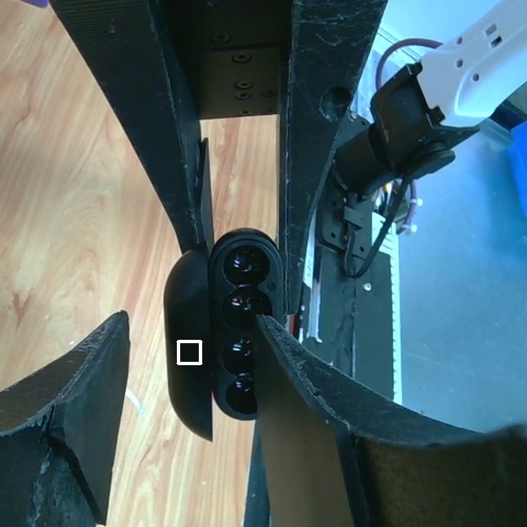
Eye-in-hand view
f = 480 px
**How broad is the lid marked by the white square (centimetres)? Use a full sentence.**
The lid marked by the white square has a width of 1.4 cm.

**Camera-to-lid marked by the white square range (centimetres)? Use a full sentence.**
The camera sees the lid marked by the white square at a depth of 14.1 cm.

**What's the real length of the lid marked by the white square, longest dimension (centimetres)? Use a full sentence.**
Along its longest axis, the lid marked by the white square measures 5.6 cm.

